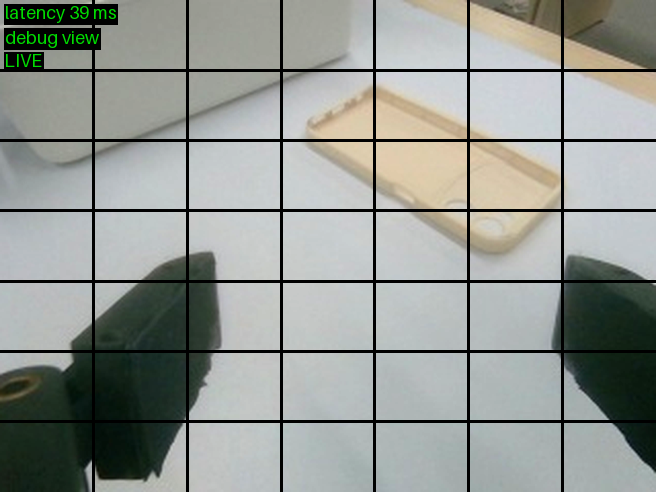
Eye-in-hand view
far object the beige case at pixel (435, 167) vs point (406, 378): the beige case at pixel (435, 167)
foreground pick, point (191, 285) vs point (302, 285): point (191, 285)
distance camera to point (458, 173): 290 millimeters
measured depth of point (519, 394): 193 millimeters
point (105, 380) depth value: 66 millimeters
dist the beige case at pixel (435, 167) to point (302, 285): 126 millimeters
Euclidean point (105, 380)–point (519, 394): 179 millimeters
